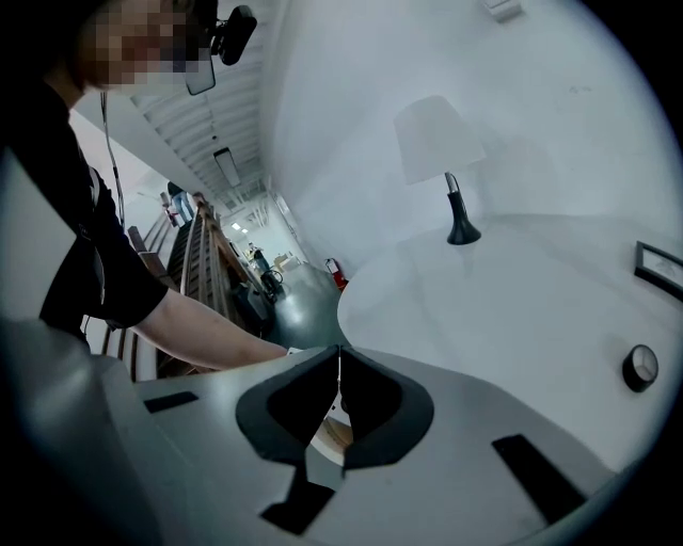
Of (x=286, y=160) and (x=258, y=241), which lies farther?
(x=258, y=241)

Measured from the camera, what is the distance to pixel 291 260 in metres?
4.123

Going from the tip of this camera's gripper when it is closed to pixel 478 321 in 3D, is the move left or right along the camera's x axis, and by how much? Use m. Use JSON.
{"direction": "right", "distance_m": 0.210}

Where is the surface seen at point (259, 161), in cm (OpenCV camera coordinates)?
(-159.5, -211.5, 265.2)

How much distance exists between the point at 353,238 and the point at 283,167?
57.02 inches

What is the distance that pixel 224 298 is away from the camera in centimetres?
154.6

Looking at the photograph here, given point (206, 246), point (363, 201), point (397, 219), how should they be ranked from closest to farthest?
point (397, 219)
point (363, 201)
point (206, 246)

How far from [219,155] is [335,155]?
1.643 metres

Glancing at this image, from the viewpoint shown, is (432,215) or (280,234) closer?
(432,215)

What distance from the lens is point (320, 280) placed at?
3.060m

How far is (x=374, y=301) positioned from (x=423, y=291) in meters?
0.112

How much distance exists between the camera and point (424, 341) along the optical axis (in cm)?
21.3

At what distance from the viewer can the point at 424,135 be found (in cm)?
26.1

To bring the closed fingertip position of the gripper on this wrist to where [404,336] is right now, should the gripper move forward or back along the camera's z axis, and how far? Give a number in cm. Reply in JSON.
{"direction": "forward", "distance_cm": 13.3}

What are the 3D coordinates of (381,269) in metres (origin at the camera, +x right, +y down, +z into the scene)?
(0.126, 0.003, 0.487)

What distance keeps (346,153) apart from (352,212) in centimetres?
42.9

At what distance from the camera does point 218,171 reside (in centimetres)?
216.6

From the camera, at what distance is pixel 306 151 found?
1174 millimetres

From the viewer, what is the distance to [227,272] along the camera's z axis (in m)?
2.302

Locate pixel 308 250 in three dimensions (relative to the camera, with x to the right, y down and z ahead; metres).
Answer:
(-0.637, -0.368, 3.201)

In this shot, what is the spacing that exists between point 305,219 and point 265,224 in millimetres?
2309

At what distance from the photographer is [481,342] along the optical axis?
0.526 ft

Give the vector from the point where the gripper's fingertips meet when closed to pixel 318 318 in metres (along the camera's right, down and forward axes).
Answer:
(-0.275, 0.589, 1.895)

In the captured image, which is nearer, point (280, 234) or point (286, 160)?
point (286, 160)

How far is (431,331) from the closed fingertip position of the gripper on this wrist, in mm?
194

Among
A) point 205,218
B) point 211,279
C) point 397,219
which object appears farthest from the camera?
point 205,218

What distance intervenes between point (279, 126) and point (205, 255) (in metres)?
1.566
